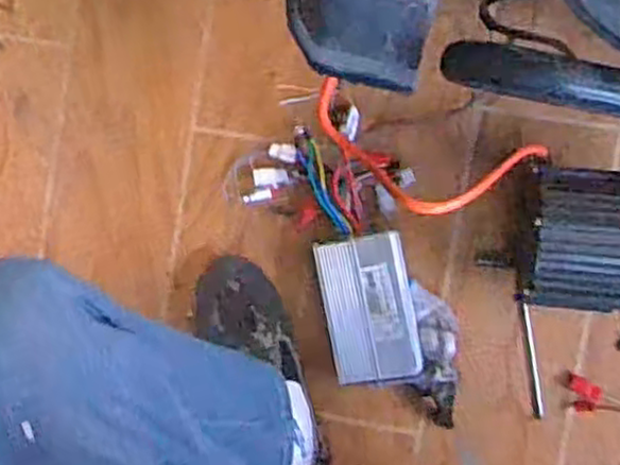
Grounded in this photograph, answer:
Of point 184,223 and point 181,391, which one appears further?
point 184,223

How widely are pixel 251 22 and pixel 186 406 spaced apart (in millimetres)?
439

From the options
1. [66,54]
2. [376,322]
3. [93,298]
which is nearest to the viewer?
[93,298]

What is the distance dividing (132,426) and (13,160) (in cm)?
47.7

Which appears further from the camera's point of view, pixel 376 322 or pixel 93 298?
pixel 376 322

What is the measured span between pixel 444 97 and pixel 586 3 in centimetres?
31.4

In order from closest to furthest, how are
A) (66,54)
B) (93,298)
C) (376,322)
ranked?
(93,298) < (376,322) < (66,54)

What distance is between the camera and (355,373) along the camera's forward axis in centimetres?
78.7

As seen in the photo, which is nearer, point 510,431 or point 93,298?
point 93,298

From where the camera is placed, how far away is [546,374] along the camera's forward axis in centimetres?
80.3

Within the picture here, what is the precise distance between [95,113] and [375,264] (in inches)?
13.84

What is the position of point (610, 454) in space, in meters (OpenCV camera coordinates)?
(0.311, 0.230, 0.807)

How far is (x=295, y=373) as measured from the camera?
0.789 meters

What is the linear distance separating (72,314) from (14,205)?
1.429 feet

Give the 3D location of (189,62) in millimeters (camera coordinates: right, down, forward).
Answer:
(-128, -181, 841)

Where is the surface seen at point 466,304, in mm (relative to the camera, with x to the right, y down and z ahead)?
(164, 75, 822)

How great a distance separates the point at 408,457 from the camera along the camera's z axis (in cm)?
83.1

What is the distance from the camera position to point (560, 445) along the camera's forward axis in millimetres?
814

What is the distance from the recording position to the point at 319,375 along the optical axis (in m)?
0.829

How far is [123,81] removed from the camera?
0.858 meters

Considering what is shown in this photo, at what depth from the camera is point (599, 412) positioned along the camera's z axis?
0.806m

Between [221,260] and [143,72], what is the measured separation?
0.222 metres

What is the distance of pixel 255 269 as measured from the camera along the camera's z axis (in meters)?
0.823
